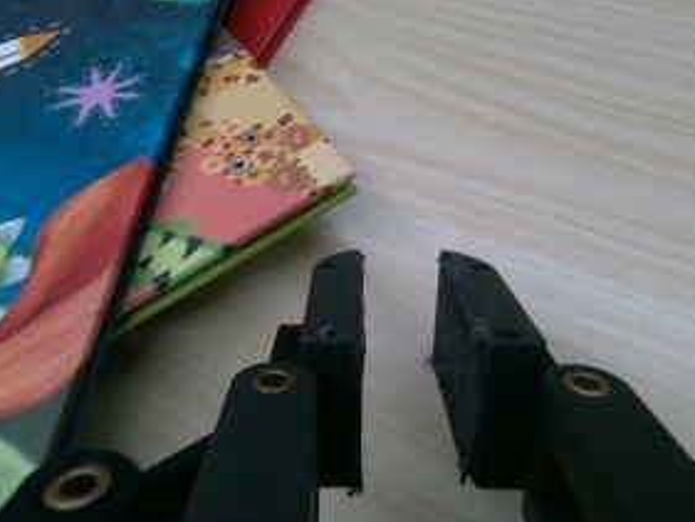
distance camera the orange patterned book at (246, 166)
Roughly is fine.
0.13 m
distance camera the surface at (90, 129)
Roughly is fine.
0.13 m
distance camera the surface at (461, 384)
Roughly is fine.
0.09 m
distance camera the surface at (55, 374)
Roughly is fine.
0.10 m
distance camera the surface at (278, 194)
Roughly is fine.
0.13 m
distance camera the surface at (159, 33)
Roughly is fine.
0.15 m
